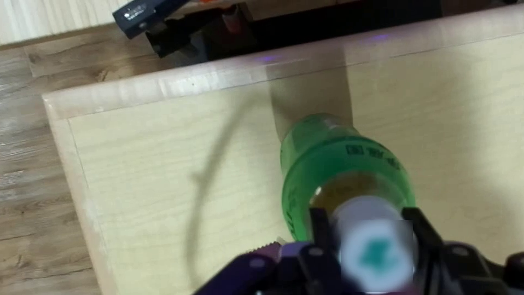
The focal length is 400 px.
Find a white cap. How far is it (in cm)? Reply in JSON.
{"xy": [371, 227], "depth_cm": 14.0}
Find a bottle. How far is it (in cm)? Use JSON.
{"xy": [347, 178], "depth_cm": 17.6}
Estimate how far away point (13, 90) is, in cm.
119.5
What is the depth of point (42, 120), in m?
1.209
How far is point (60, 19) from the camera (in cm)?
38.0
